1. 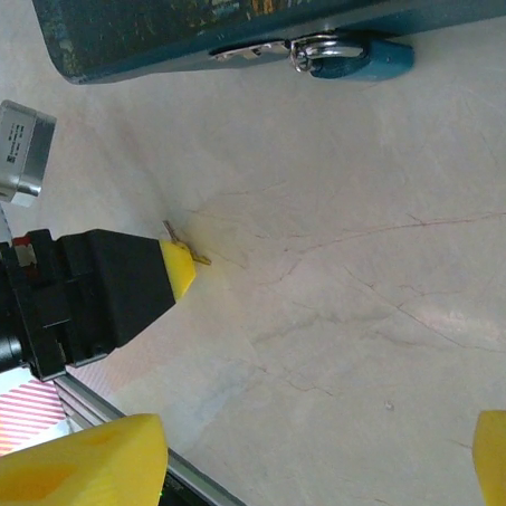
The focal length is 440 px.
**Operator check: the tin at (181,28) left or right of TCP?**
Left.

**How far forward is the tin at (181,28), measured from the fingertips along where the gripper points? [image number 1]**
0.049 m.

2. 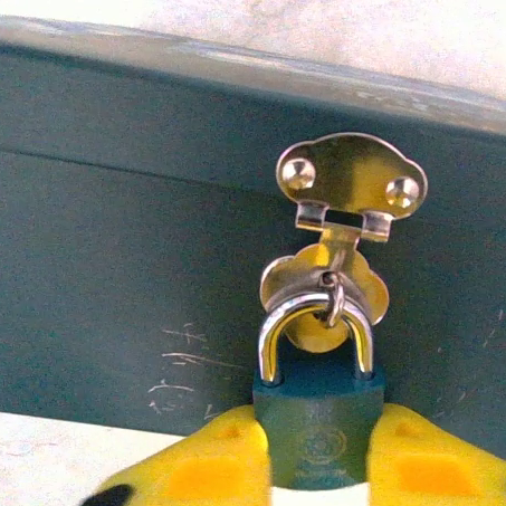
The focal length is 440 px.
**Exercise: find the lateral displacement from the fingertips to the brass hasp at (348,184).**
Right: 0.005 m.

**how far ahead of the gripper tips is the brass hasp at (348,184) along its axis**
0.009 m.

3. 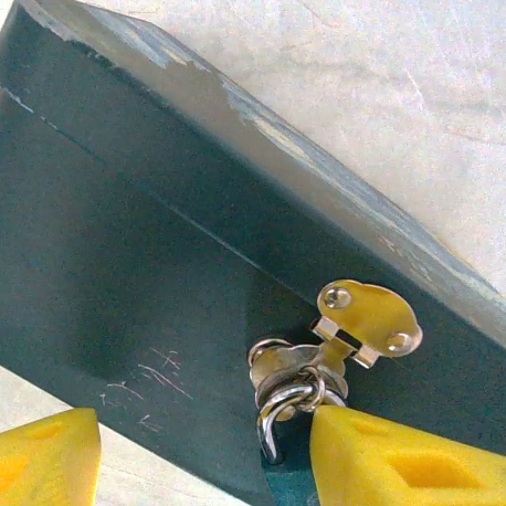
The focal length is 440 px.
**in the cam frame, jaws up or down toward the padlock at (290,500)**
Down.

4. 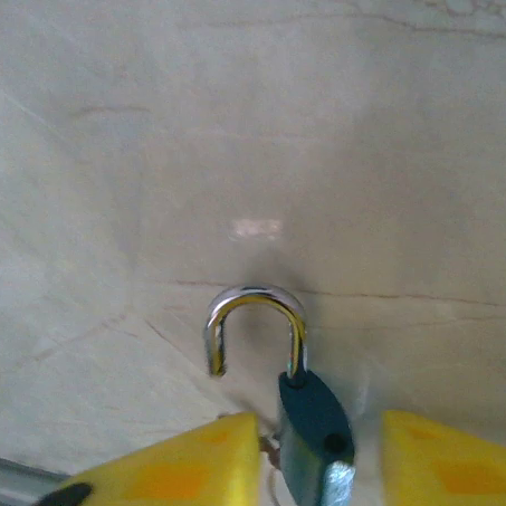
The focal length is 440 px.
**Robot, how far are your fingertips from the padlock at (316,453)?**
0.010 m.

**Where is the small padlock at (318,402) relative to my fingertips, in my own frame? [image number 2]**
Right: 0.000 m; up: 0.011 m; back: 0.002 m.

